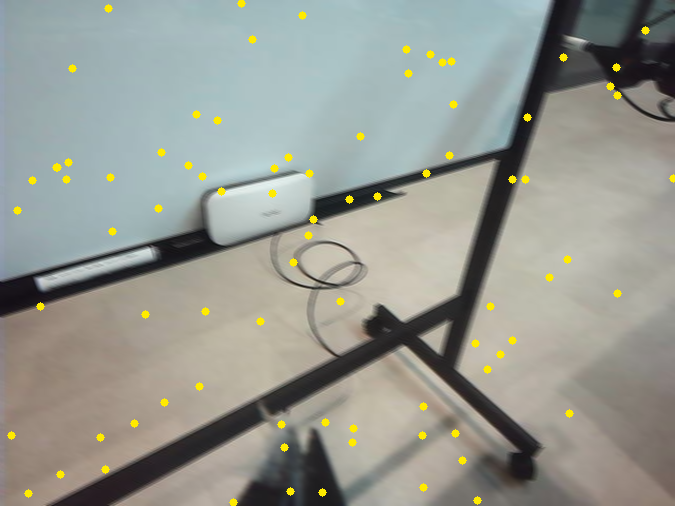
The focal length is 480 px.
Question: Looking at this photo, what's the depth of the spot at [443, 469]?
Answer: Somewhere near 1.06 meters.

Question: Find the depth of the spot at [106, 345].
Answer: 1.28 meters, roughly.

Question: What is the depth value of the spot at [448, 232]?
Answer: Its depth is about 1.87 meters.

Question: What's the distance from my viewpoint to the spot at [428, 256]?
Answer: 1.73 meters.

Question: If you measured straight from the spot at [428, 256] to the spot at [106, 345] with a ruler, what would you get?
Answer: Straight line: 1.07 meters.

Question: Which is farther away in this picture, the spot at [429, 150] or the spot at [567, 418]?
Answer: My answer is the spot at [567, 418].

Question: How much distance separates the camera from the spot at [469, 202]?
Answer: 2.09 meters, roughly.

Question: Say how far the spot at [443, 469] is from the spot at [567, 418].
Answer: 0.37 meters or so.

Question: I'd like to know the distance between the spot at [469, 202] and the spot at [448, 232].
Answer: My estimate is 0.29 meters.

